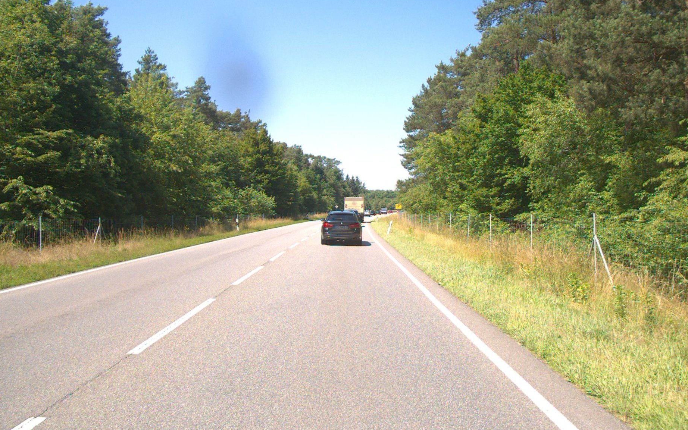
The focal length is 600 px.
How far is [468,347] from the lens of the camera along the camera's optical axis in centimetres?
690

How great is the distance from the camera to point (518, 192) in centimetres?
4187

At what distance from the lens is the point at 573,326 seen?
744 cm

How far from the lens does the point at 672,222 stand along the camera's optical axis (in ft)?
44.9

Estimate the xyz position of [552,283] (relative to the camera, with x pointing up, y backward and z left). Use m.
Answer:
(-1.31, -11.96, -4.13)

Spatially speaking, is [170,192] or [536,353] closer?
[536,353]

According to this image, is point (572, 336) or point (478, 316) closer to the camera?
point (572, 336)

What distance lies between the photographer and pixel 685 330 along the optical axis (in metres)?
7.48

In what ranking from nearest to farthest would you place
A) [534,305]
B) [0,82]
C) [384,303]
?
[534,305] < [384,303] < [0,82]

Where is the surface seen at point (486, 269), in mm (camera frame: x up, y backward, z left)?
(-1285, -15015, -3556)

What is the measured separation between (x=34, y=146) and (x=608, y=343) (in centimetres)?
2475

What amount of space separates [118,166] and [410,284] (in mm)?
23128

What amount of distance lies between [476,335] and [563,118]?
17858 millimetres

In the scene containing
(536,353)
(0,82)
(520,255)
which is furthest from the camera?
(0,82)

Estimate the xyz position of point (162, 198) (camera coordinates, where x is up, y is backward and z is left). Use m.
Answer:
(0.94, -37.45, 11.25)

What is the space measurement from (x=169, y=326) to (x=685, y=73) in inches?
565

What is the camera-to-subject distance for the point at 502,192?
3874cm

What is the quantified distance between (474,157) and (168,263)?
24.9 metres

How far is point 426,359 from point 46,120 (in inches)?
965

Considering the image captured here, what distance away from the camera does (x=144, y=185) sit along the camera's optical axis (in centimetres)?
3606

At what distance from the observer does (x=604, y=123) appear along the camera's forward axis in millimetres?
22062

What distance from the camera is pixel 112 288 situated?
11.7m
